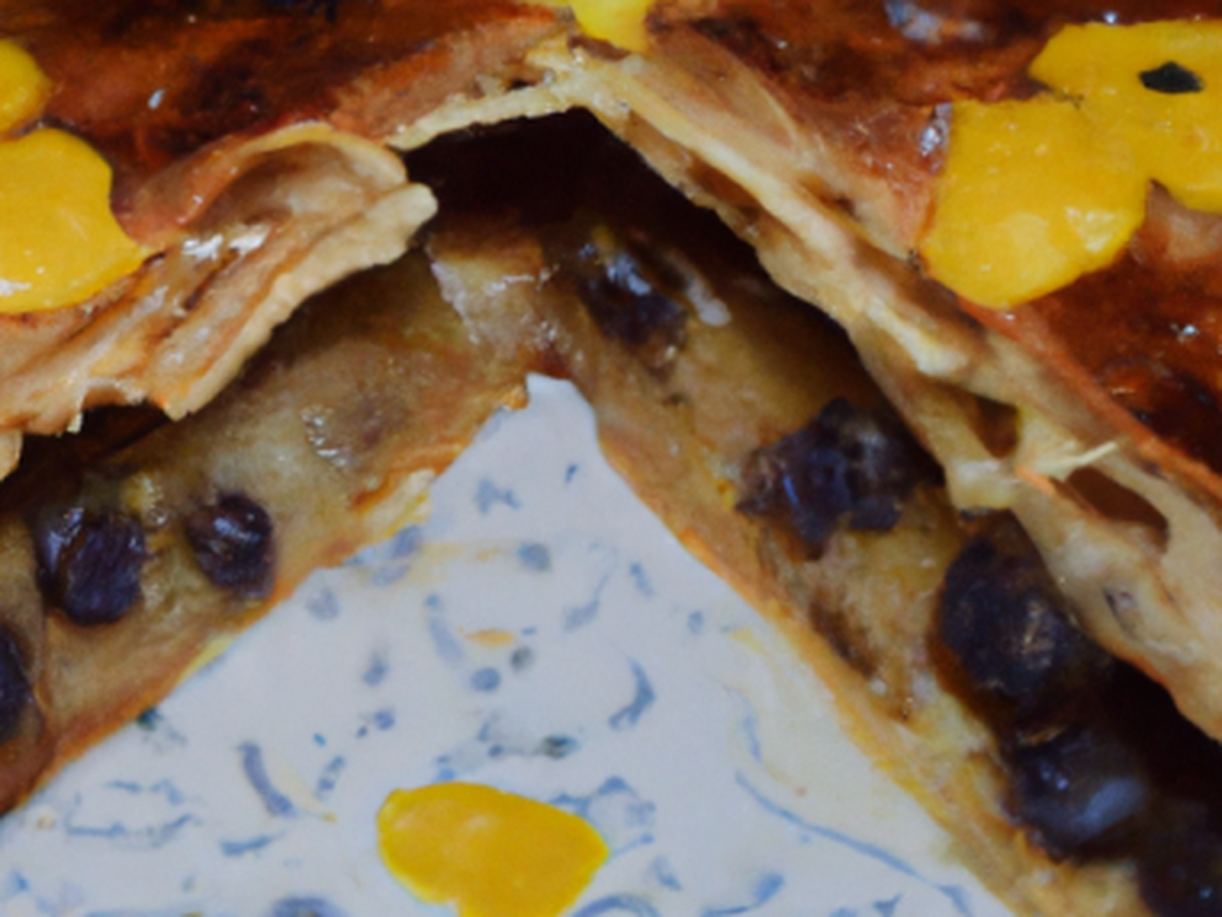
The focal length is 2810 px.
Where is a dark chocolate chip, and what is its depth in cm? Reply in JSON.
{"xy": [837, 474], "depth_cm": 15.7}
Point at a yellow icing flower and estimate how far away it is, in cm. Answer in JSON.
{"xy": [1127, 143], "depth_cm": 14.1}
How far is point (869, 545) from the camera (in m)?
0.16
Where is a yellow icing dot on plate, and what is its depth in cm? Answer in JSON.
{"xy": [490, 854], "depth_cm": 14.5}
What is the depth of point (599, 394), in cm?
16.3
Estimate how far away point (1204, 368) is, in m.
0.14
